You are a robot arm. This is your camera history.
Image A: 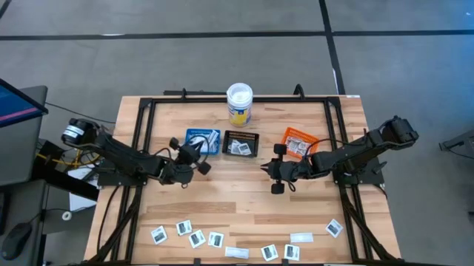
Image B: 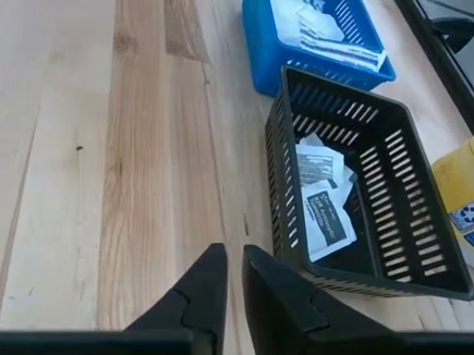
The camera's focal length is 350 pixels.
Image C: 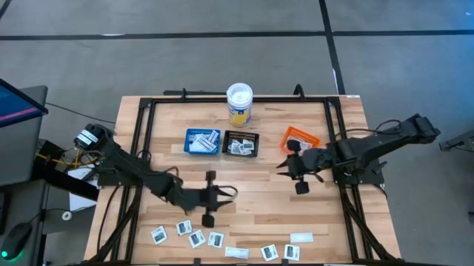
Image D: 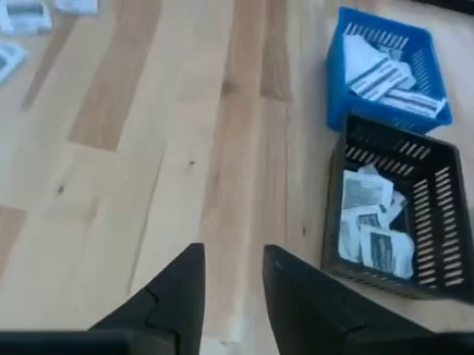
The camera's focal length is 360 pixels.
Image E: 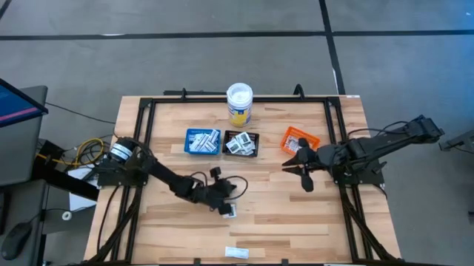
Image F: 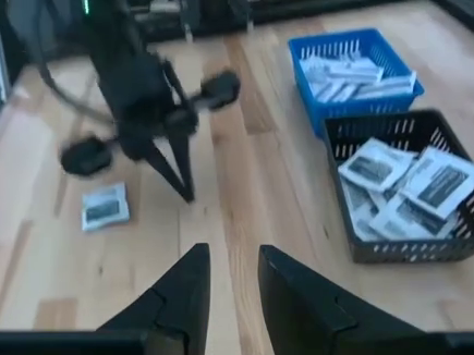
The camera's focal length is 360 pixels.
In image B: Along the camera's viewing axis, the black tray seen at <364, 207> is 10.7 in out.
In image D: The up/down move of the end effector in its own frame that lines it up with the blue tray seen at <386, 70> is 2.1 in up.
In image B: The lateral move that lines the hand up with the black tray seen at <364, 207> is 4.5 in to the right.
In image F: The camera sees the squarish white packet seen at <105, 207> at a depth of 14.9 in.
